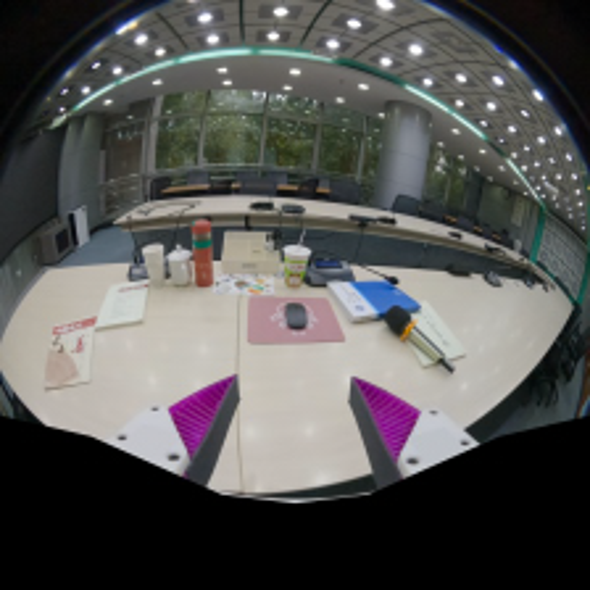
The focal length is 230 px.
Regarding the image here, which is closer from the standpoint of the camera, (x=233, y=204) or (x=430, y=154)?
(x=233, y=204)

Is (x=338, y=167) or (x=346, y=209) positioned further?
(x=338, y=167)

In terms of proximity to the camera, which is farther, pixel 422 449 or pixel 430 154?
pixel 430 154

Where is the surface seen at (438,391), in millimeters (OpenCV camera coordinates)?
(360, 244, 459)

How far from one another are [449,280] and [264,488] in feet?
4.176

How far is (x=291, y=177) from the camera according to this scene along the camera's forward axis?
198.74 inches

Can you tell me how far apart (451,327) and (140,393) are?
963 mm

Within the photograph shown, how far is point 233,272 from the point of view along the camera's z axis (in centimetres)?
85.0

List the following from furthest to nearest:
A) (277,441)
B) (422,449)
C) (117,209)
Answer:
(117,209) > (277,441) > (422,449)

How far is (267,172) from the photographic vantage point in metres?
4.815

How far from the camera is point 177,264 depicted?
0.682 metres

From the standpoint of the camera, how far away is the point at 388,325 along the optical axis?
647 millimetres

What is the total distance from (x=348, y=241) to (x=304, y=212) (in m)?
1.147

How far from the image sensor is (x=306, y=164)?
4.945 m

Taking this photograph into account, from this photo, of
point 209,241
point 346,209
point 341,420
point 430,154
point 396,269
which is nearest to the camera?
point 341,420

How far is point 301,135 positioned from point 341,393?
5.634 metres

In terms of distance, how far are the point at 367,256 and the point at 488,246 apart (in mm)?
1965

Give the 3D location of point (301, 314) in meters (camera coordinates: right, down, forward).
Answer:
(0.017, 0.058, 0.654)

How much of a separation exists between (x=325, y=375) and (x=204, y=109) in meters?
5.615

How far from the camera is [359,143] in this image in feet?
15.910

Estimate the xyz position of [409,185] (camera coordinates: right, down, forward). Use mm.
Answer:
(2120, -2017, 3558)

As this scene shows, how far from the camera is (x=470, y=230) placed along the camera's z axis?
10.478 ft

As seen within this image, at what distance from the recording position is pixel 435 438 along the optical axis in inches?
2.76
